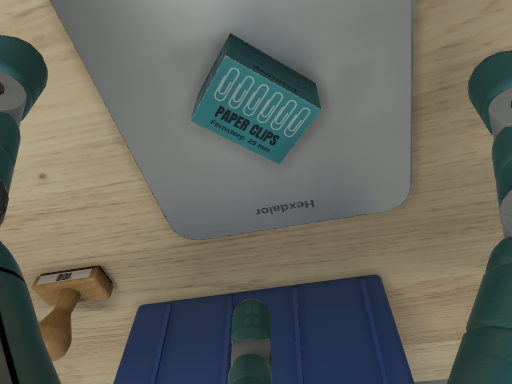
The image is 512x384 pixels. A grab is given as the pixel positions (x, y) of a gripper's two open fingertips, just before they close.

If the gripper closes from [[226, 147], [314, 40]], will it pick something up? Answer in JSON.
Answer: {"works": true}

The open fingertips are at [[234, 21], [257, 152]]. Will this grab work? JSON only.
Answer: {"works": true}

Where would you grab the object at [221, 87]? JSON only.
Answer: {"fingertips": [[178, 52], [324, 130]]}

